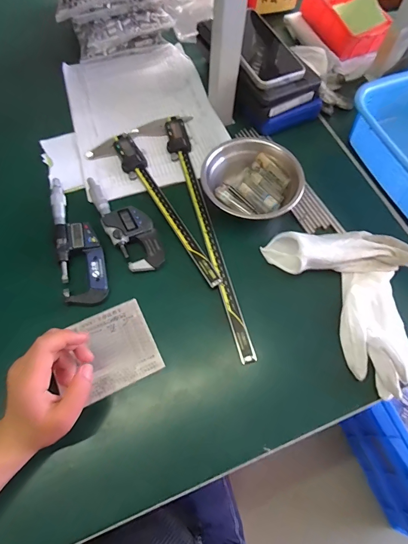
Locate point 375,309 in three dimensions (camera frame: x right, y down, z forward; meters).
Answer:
(0.198, 0.044, 0.396)

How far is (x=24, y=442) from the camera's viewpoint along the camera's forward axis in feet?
0.966

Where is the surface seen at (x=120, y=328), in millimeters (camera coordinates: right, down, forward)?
(-96, 65, 390)

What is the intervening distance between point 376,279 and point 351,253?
44 millimetres

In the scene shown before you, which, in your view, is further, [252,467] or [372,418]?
[252,467]

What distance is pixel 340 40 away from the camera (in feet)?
1.897

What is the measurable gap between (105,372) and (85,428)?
0.057 metres

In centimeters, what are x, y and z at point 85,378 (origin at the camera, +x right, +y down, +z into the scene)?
(-11.0, 9.9, 31.7)

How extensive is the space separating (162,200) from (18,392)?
281 millimetres

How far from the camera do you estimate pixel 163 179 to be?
1.576 feet

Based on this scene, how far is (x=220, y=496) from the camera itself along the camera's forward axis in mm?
517

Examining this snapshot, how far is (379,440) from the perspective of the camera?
828mm

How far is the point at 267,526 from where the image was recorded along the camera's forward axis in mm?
891

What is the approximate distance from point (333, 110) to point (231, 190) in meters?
0.241

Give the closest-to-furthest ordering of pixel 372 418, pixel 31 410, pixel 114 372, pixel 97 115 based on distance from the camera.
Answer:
pixel 31 410 → pixel 114 372 → pixel 97 115 → pixel 372 418

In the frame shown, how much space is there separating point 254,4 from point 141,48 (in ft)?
0.755

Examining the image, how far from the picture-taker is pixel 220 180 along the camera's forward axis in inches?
18.85

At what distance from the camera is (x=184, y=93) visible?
1.832 feet

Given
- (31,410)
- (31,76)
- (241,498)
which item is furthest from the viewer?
(241,498)

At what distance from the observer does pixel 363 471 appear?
35.83 inches

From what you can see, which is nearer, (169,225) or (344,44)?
(169,225)

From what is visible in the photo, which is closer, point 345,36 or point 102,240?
point 102,240
